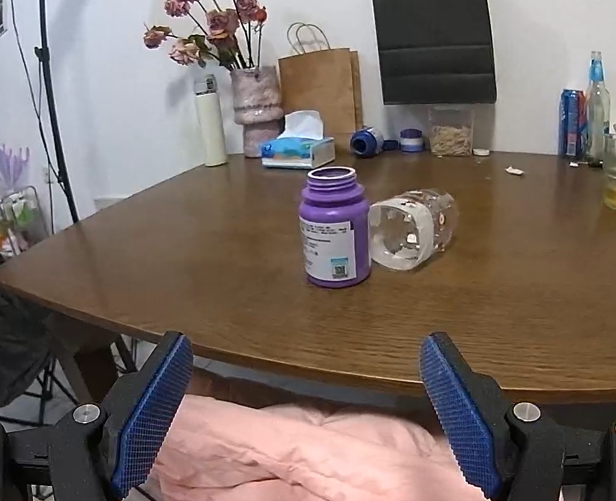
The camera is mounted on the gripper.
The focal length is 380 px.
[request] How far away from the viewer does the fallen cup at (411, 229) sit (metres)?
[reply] 0.345m
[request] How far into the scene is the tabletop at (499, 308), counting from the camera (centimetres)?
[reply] 28.3cm
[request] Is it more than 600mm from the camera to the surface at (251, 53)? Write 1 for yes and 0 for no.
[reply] 1
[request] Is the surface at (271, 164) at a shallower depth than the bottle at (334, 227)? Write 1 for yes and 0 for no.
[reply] 0
